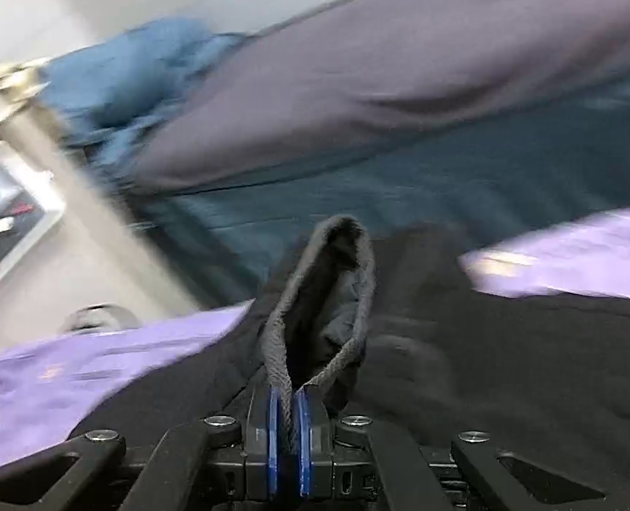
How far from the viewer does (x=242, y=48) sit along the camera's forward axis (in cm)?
158.6

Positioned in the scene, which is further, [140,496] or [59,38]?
[59,38]

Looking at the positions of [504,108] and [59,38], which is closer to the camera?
[504,108]

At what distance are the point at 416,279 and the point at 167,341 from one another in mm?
317

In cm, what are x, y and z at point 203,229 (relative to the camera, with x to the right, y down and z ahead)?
(-26.5, -6.3, 128.3)

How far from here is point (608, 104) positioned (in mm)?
630

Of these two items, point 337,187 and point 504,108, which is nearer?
point 504,108

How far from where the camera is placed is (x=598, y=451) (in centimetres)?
22.3

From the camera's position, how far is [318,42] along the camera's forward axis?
47.83 inches

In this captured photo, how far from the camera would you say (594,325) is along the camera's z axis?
0.995 feet

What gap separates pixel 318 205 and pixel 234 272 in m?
0.390

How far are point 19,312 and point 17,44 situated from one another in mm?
1522

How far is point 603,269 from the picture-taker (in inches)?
14.43

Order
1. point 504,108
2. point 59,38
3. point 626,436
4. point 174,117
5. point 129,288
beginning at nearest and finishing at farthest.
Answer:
point 626,436 < point 504,108 < point 129,288 < point 174,117 < point 59,38

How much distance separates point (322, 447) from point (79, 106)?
1.360 m

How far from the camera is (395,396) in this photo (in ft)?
1.063

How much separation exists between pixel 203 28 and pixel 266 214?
0.877 metres

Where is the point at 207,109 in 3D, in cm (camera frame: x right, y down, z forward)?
(-25.5, -35.4, 126.6)

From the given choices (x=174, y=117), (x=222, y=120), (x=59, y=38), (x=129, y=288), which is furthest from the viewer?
(x=59, y=38)

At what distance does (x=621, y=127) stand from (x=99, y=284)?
2.757 feet

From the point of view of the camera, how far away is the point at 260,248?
4.074 ft

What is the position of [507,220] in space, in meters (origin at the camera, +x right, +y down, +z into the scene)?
(0.325, -0.059, 0.876)

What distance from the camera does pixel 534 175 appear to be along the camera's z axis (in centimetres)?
78.2
